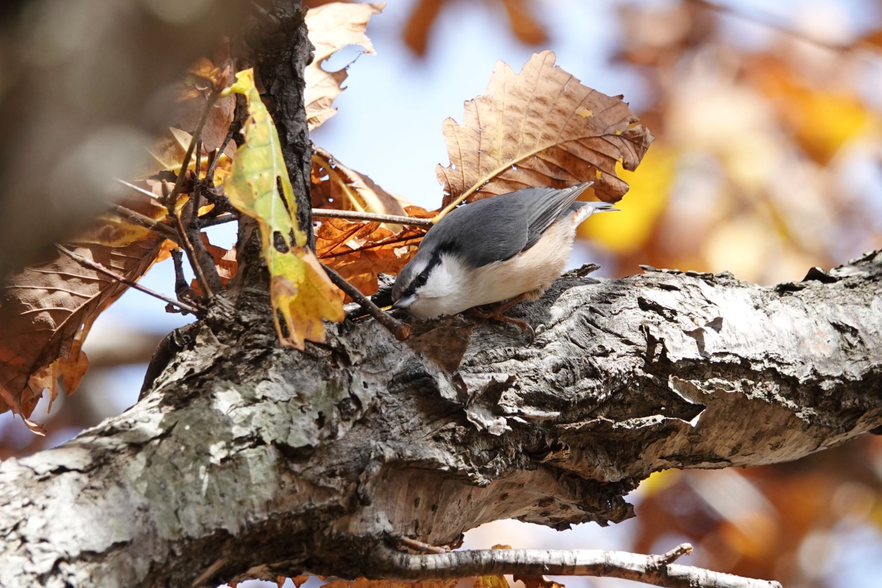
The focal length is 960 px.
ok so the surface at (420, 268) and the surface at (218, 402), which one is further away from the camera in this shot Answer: the surface at (420, 268)
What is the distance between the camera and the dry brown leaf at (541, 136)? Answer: 17.9 inches
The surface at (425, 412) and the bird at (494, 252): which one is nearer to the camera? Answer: the surface at (425, 412)
